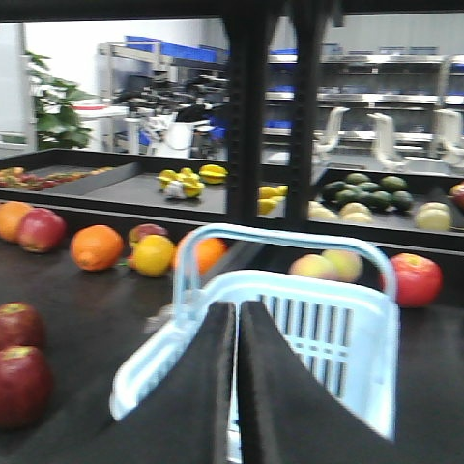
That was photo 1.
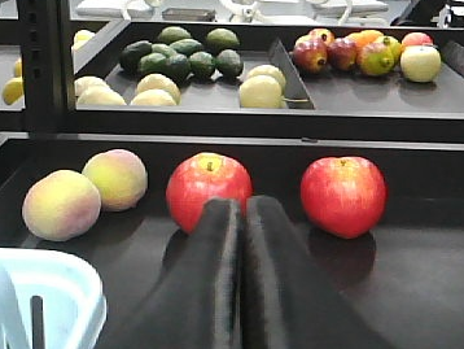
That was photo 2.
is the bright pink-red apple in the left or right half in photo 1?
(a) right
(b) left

b

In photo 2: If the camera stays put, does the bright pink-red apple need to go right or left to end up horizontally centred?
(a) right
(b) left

b

